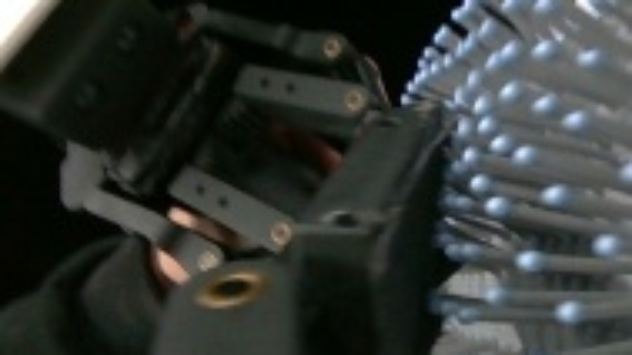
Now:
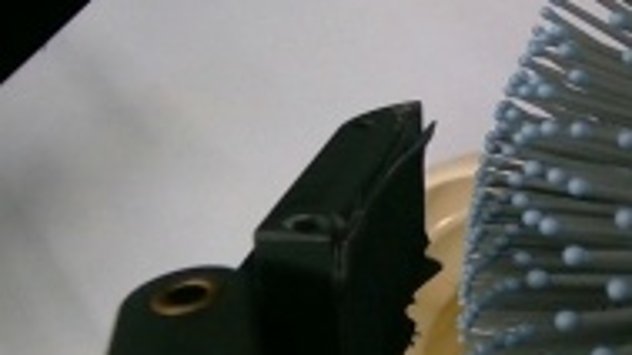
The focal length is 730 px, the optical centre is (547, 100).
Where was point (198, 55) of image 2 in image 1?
out of view
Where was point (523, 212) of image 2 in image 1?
on the gripper
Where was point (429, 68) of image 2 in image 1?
out of view
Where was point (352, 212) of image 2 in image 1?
on the gripper
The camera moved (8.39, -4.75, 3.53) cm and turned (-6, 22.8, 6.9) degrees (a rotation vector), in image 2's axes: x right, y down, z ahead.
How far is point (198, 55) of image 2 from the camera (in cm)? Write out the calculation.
Match in image 1: out of view, so can't triangulate
Estimated depth ≈ 41.4 cm
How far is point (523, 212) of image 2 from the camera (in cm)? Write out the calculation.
Match in image 1: it moves with the camera, so can't triangulate
Estimated depth ≈ 8.4 cm
